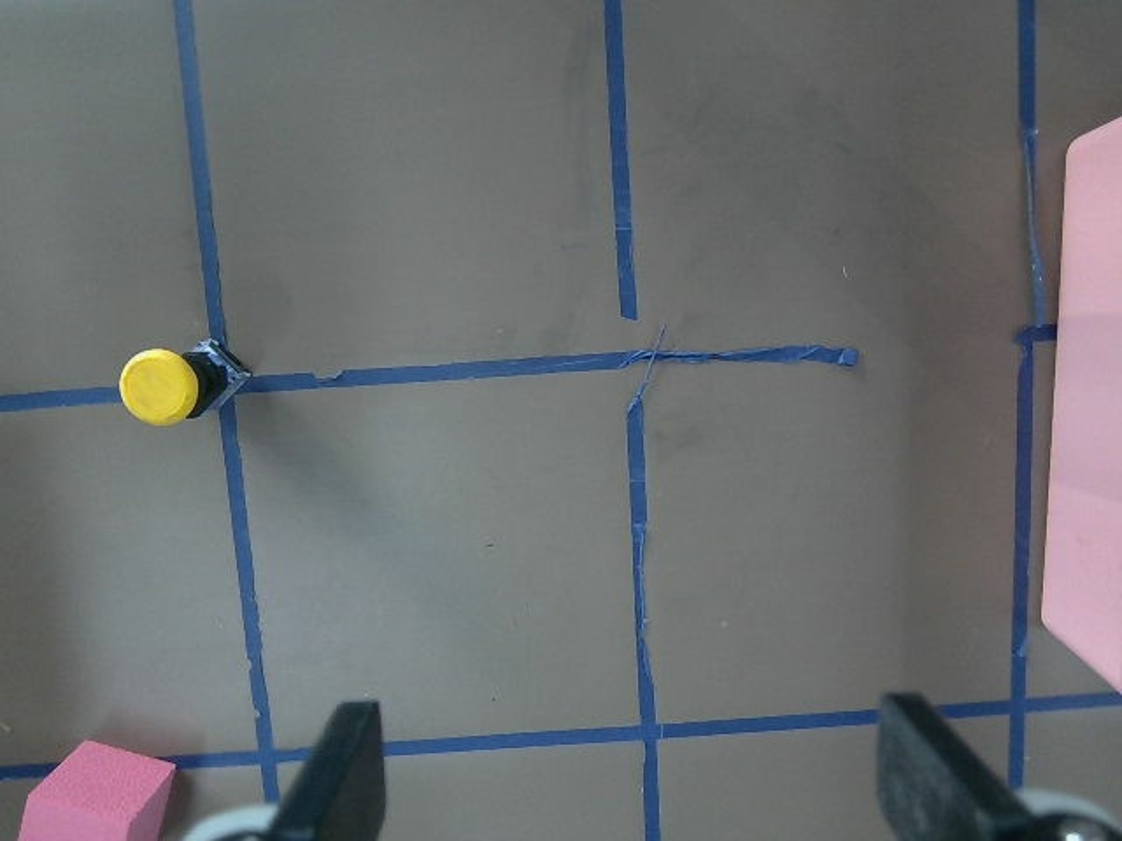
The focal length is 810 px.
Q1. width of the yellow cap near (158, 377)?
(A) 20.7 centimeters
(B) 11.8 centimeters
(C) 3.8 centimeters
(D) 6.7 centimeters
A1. C

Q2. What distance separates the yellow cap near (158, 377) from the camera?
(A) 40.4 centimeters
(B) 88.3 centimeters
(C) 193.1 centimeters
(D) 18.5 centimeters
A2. A

